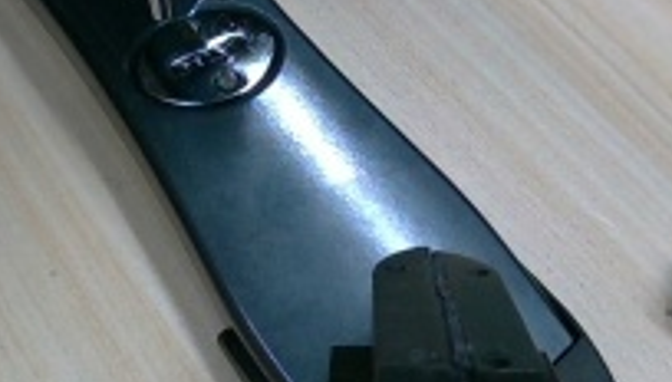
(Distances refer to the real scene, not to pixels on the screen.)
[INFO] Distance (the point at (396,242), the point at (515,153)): 4.4 cm
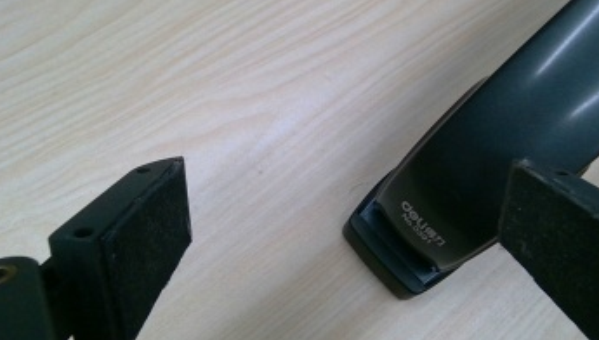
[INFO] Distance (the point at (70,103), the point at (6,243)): 7.5 cm
